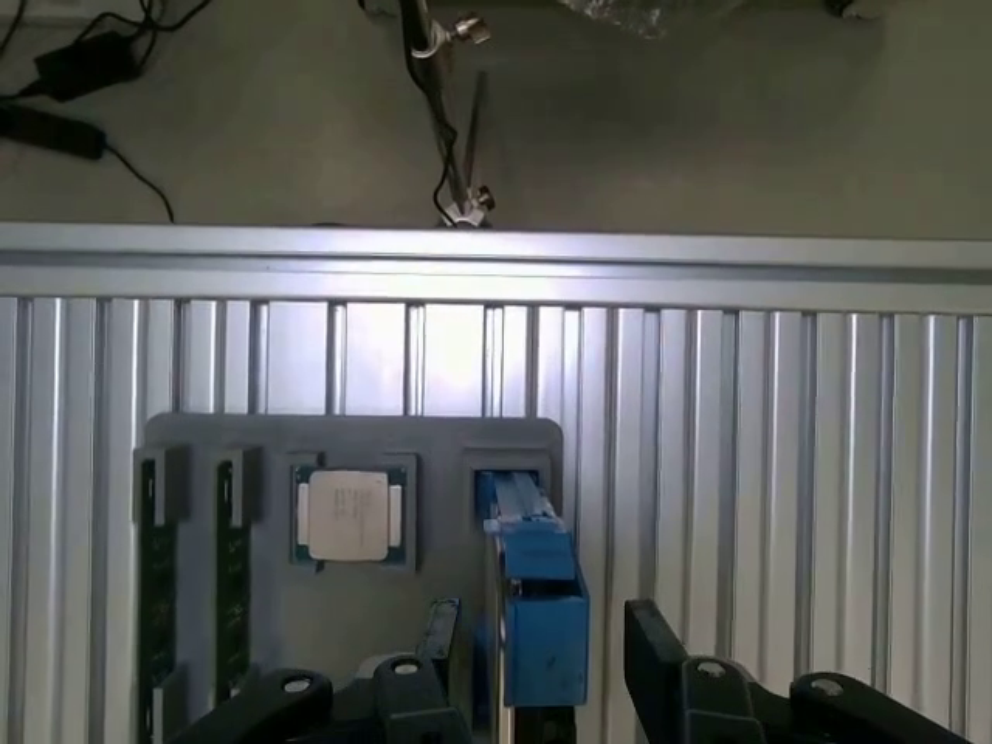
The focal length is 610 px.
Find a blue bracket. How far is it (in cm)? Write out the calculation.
Location: (546, 611)
Edges: (506, 591), (583, 581)
Size in the image = √((583 − 506)² + (591 − 581)²) = 78 px
Physical size ≈ 1.9 cm
Depth = focal length × physical size ÷ size in the image = 610 × 1.9 ÷ 78 = 14.9 cm
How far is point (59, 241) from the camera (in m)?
0.302
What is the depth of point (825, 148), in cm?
116.8
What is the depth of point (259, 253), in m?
0.305
